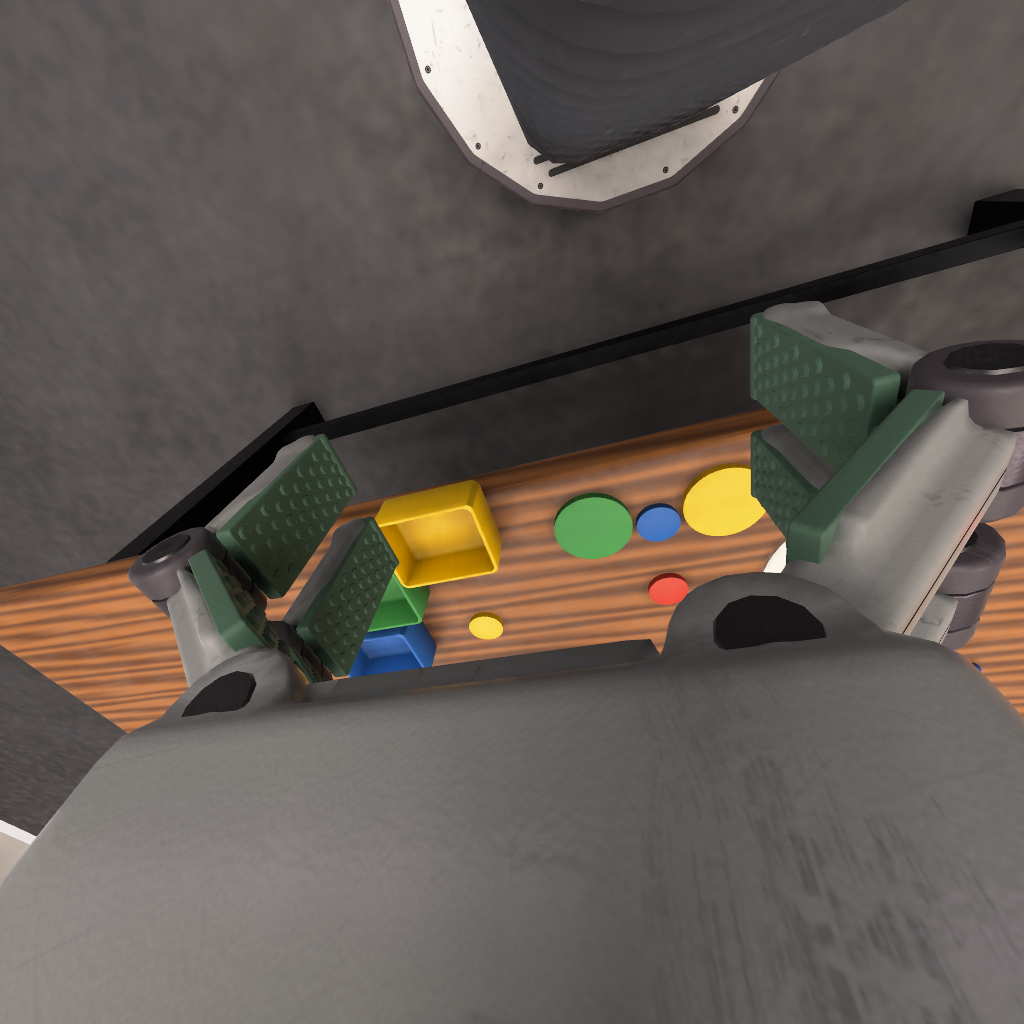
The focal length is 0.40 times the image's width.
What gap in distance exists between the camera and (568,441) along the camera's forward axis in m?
1.259

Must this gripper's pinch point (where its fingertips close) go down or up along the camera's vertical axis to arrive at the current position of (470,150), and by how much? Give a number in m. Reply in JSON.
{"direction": "up", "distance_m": 0.553}

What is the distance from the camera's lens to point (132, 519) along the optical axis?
1.541 meters

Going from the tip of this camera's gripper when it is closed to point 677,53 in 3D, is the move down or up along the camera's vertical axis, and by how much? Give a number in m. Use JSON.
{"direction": "up", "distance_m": 0.161}

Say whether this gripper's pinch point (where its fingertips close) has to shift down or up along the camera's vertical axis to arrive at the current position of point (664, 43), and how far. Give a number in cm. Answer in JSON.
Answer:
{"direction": "up", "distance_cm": 13.6}

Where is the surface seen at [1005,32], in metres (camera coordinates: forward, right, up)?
(0.762, 0.843, 0.819)

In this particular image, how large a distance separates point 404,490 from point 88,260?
36.40 inches

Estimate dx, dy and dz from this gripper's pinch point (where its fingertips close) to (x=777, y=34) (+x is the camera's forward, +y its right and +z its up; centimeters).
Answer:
(6.8, 10.9, 19.6)

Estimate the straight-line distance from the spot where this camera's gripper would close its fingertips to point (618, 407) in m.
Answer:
1.131

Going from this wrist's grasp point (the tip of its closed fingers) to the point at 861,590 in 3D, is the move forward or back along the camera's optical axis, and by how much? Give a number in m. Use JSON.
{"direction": "back", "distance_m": 0.084}

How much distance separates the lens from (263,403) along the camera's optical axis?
4.118ft

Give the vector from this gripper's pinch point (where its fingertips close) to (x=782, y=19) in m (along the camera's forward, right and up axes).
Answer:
(0.038, 0.093, 0.169)

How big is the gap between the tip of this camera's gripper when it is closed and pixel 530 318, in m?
1.053

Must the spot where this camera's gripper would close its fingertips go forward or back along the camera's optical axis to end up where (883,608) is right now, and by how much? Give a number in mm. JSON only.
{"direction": "back", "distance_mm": 86}

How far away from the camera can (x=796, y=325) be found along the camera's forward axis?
0.088 meters

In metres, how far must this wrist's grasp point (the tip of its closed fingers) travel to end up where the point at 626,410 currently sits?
1.138

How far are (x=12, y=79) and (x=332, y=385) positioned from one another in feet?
2.598

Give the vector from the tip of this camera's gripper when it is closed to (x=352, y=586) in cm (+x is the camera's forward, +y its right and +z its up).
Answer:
(-0.3, -5.3, -3.5)

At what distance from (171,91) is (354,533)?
128.2cm

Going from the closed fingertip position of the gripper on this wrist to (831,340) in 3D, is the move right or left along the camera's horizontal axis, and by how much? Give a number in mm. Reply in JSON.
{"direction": "right", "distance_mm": 48}
